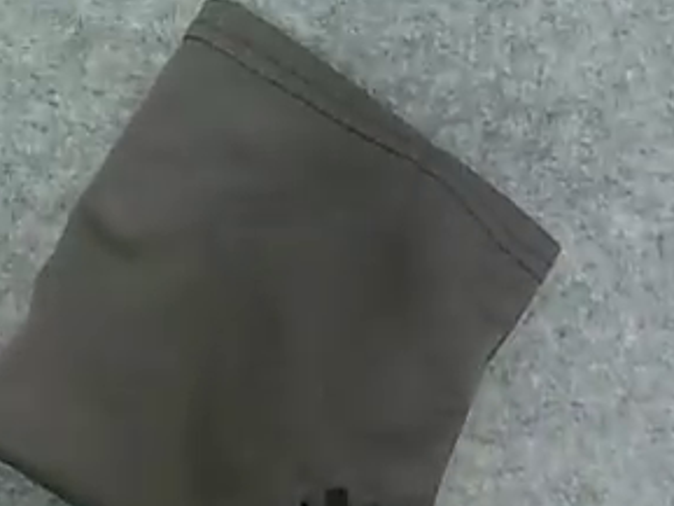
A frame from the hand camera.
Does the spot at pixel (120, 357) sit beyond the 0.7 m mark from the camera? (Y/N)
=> N.
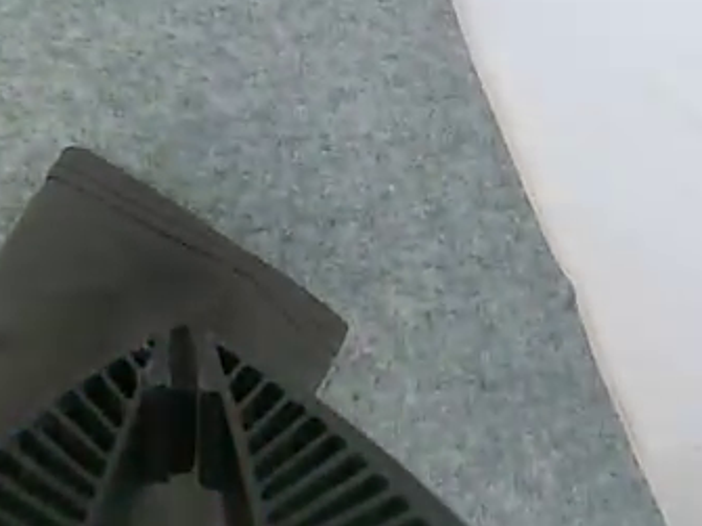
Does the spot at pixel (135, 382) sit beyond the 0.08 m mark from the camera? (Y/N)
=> Y.
